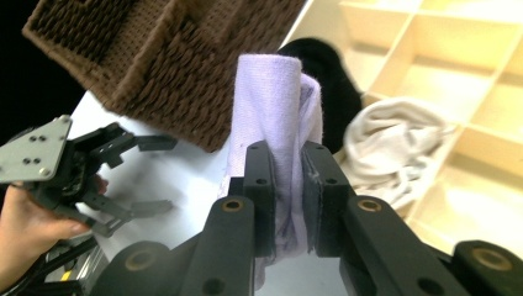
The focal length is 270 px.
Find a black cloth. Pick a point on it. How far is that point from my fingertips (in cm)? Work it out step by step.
Where the fingertips would meet: pixel (282, 163), depth ≈ 11.2 cm
Black cloth: pixel (329, 84), depth ≈ 15.6 cm
Ahead = object depth − fingertip depth = 15.6 − 11.2 = 4.4 cm
Right of the fingertips ≈ 3.1 cm
Down from the fingertips ≈ -4.3 cm
Distance = √(ahead² + right² + down²) = √(4.4² + 3.1² + (-4.3)²) = 6.9 cm
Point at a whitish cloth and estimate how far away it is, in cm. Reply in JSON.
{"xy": [395, 142], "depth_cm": 15.3}
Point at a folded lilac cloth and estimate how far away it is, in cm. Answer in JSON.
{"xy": [268, 105], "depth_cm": 8.9}
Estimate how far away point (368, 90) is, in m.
0.174
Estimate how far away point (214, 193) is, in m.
0.275
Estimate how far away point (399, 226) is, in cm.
6.2
